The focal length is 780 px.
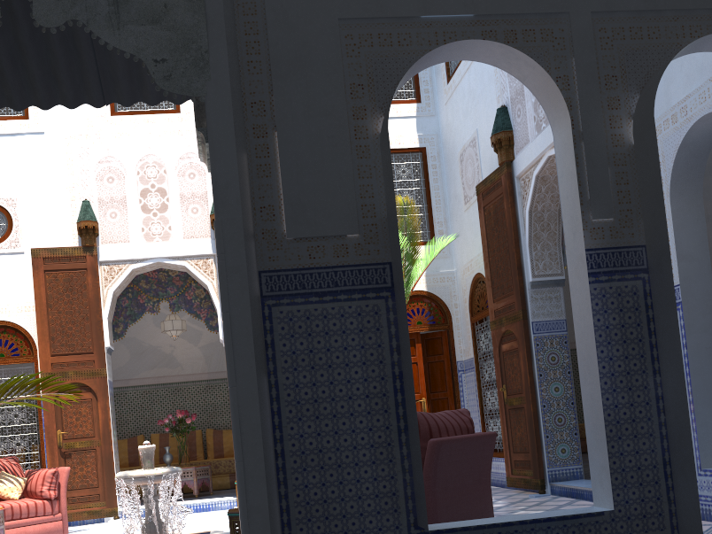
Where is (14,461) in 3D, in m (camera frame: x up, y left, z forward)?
(-1.56, 2.76, 6.01)

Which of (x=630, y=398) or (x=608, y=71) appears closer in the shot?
(x=630, y=398)

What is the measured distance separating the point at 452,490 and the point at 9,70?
8.44 feet

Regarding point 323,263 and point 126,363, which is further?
point 126,363

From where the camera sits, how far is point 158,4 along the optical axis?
2.56 meters

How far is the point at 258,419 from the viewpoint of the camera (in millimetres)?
2319

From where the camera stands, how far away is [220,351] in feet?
31.0

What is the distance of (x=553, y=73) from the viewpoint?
10.0 feet

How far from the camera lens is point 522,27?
10.1ft

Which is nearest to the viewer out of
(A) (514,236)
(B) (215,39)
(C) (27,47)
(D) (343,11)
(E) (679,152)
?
(B) (215,39)

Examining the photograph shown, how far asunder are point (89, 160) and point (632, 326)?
583 cm

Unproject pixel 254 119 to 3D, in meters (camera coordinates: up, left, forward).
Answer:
(0.51, 0.36, 2.83)

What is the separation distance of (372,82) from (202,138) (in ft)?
2.32

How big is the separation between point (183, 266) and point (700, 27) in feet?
16.9

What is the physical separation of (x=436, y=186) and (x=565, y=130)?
4.99 metres

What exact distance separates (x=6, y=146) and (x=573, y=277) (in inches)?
240

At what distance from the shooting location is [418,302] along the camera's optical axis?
7.61 metres

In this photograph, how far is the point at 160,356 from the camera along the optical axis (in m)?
9.34

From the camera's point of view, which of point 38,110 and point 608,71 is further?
point 38,110

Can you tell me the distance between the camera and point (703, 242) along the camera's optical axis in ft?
13.4

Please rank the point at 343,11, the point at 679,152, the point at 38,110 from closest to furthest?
the point at 343,11 < the point at 679,152 < the point at 38,110

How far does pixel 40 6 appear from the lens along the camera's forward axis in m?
2.50

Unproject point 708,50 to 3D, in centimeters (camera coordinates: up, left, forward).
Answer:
(80, -133, 316)
